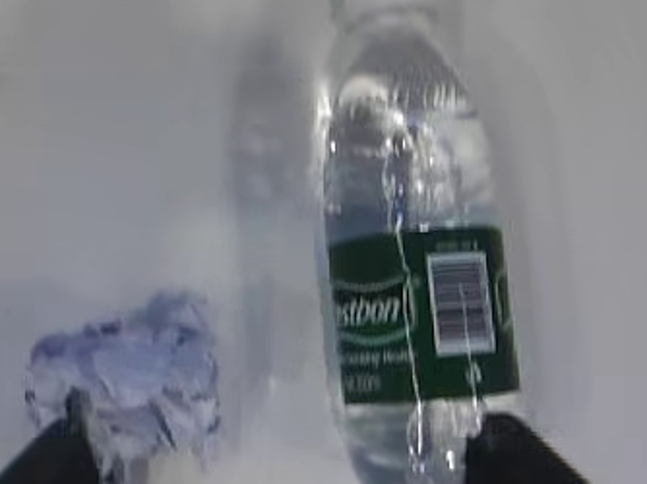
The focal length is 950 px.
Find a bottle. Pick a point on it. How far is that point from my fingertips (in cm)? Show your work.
Where the fingertips would meet: at (278, 445), depth ≈ 12.1 cm
Bottle: at (419, 306), depth ≈ 30.1 cm
Ahead = object depth - fingertip depth = 30.1 - 12.1 = 18.0 cm
Right of the fingertips ≈ 4.3 cm
Down from the fingertips ≈ -0.6 cm
Distance = √(ahead² + right² + down²) = √(18.0² + 4.3² + (-0.6)²) = 18.5 cm
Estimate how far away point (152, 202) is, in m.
0.36
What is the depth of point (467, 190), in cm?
31.0
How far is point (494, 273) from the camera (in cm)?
30.9
